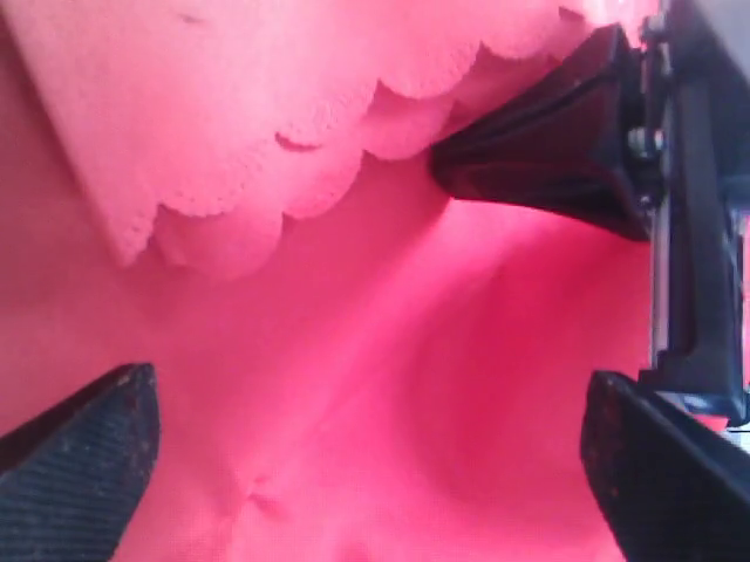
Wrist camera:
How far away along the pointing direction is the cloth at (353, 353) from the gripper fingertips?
3.3 in
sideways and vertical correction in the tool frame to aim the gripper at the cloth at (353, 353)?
left: 0.3 in; down: 1.4 in
